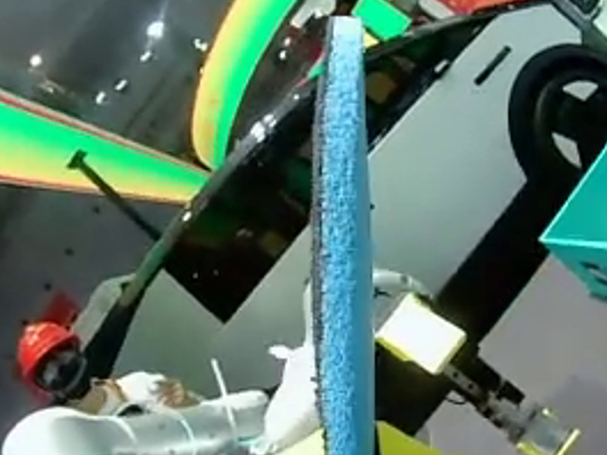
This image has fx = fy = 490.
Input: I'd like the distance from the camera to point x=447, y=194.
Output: 103.6 inches.
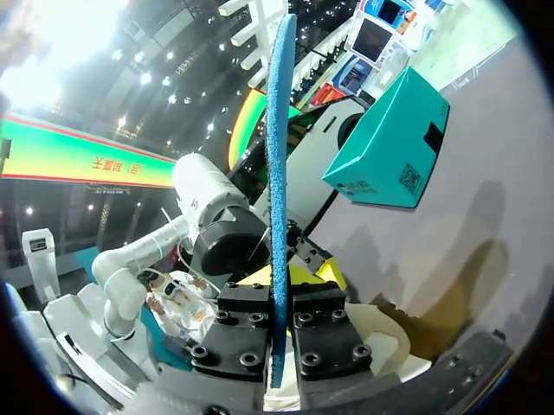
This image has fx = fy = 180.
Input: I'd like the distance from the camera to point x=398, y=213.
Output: 12.1 inches.
